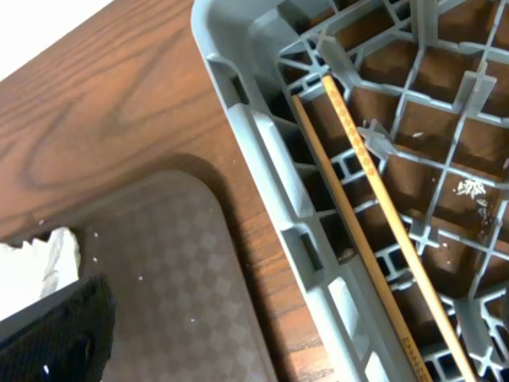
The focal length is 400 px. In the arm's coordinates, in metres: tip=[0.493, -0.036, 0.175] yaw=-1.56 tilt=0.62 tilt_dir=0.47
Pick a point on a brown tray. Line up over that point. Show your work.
Brown tray: pixel (152, 233)
Spot straight below the gripper: (384, 244)
Error right in the picture ~ -0.185 m
Error up in the picture ~ 0.001 m
Picture right, in the arm's axes = (cos(yaw), sin(yaw)) = (cos(-1.56), sin(-1.56)) = (0.011, -1.000)
Picture up, in the arm's axes = (-sin(yaw), cos(yaw)) = (1.000, 0.011)
Move = error right * picture right + error up * picture up = -0.185 * (0.011, -1.000) + 0.001 * (1.000, 0.011) = (-0.001, 0.185) m
Goal = tip + move = (0.493, -0.036) + (-0.001, 0.185) = (0.492, 0.149) m
Distance to move = sqrt((-0.001)**2 + 0.185**2) = 0.185 m
Lined up to begin with (within 0.02 m)? 0.185 >= 0.02, so no
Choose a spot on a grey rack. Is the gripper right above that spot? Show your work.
Grey rack: pixel (275, 11)
Spot straight below the gripper: (384, 244)
Error right in the picture ~ -0.057 m
Error up in the picture ~ 0.141 m
Picture right, in the arm's axes = (cos(yaw), sin(yaw)) = (cos(-1.56), sin(-1.56)) = (0.011, -1.000)
Picture up, in the arm's axes = (-sin(yaw), cos(yaw)) = (1.000, 0.011)
Move = error right * picture right + error up * picture up = -0.057 * (0.011, -1.000) + 0.141 * (1.000, 0.011) = (0.140, 0.059) m
Goal = tip + move = (0.493, -0.036) + (0.140, 0.059) = (0.633, 0.023) m
Distance to move = sqrt(0.140**2 + 0.059**2) = 0.152 m
Lined up (within 0.02 m)? 0.152 >= 0.02, so no
